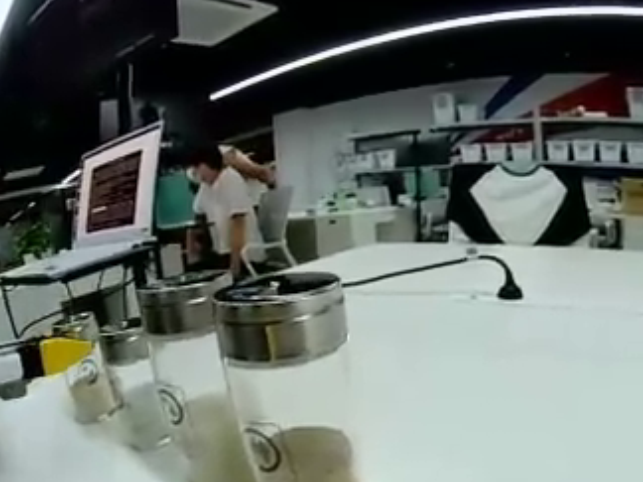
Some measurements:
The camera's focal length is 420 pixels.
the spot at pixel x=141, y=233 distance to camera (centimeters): 79.9
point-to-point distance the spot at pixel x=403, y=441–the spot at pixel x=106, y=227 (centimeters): 85.0
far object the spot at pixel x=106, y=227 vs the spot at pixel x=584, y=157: spot at pixel x=584, y=157
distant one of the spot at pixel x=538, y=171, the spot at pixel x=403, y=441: spot at pixel x=538, y=171
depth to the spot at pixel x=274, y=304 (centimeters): 14.2
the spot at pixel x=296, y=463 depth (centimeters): 14.8
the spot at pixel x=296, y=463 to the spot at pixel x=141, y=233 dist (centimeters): 74.9
